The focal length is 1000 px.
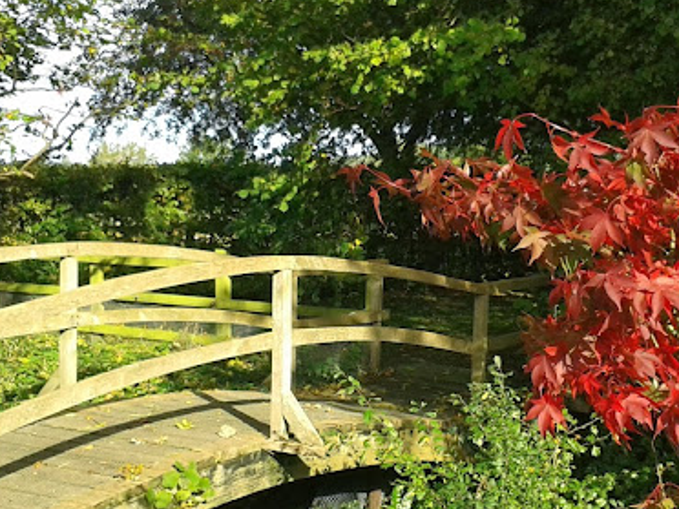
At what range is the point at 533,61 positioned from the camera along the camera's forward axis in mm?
9493

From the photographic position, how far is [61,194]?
48.6 feet

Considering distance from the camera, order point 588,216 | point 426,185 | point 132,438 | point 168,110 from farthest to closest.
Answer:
point 168,110
point 132,438
point 426,185
point 588,216

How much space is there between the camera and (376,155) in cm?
1324

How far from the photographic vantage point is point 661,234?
307 cm

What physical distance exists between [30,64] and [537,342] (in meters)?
12.3

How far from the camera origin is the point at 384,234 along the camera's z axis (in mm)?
13538

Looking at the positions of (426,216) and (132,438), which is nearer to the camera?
(426,216)

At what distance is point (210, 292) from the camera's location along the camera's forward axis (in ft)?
46.2

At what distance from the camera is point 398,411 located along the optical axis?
7182 millimetres

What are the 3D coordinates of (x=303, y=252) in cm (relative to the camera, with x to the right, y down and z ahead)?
(-42, -2, 1195)

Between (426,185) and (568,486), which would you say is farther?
(568,486)

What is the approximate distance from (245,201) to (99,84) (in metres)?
3.12

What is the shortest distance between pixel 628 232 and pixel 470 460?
4.22m

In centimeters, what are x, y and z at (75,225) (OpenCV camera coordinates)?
(-373, -41, 1439)

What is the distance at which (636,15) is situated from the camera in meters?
9.57

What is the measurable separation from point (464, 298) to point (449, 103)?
403cm

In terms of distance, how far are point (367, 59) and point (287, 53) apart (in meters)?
1.36

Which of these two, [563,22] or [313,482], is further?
[563,22]

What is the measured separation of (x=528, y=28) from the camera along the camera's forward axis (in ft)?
35.0

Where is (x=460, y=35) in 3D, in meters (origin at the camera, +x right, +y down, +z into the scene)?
(1.14, -2.05, 9.46)

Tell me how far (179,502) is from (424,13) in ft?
22.3

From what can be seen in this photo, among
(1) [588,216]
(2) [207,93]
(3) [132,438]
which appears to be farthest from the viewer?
(2) [207,93]
